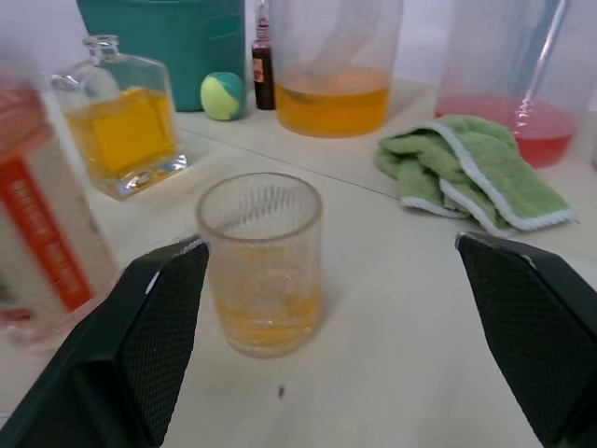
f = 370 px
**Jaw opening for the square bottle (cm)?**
approximately 10.4 cm

